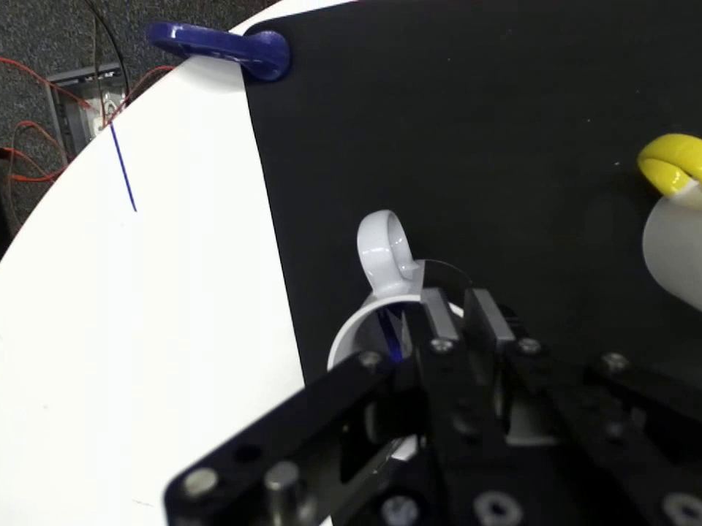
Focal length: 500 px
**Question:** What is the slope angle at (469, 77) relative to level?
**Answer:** 0°

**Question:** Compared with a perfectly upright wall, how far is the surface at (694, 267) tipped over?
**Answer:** 1°

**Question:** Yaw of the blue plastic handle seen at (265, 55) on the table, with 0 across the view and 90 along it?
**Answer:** 2°

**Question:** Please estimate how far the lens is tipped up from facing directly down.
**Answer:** 16°

